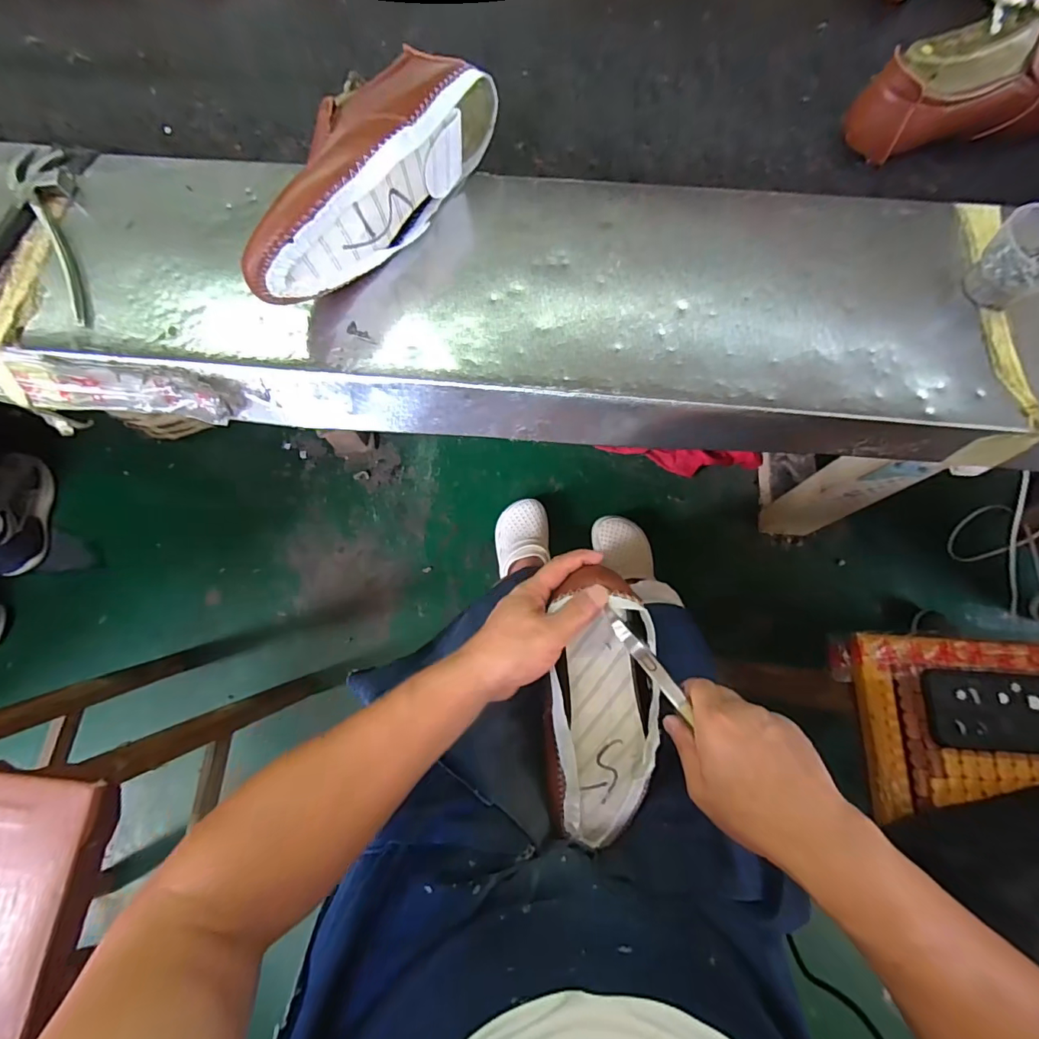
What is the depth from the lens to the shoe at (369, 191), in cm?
39.8
